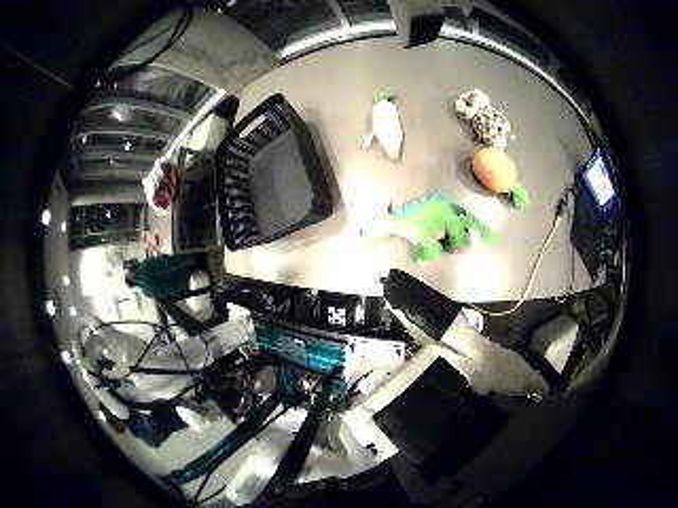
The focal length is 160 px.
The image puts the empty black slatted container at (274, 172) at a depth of 18.1 inches.
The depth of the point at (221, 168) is 15.7 inches.
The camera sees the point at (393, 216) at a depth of 12.3 inches.
